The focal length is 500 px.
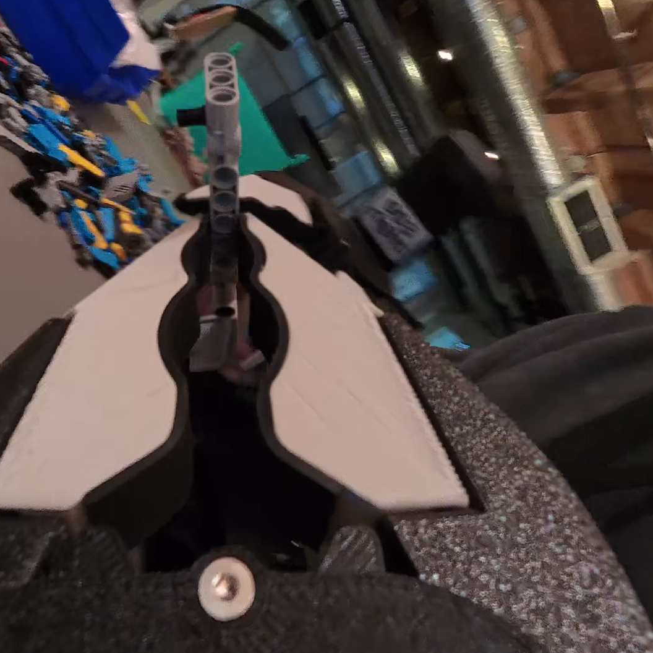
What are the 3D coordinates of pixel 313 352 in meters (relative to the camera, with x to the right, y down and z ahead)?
(-0.003, 0.004, 0.089)

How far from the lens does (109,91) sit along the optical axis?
0.51 metres

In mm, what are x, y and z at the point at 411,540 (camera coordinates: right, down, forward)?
(9, 25, 67)

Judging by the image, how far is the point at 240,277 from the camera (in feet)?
0.43

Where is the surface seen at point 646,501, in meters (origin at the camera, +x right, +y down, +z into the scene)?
(0.158, 0.086, 0.309)

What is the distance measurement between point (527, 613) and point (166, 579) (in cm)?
3.9

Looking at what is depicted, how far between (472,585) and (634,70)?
4418mm

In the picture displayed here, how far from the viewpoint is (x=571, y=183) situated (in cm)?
388.4

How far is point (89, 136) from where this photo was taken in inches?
17.31

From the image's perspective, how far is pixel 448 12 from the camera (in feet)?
11.55

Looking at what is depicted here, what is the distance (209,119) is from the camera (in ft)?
0.34

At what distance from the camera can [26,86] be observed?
1.176ft

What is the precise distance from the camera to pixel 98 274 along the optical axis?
1.090 ft

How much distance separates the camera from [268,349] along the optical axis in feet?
0.34
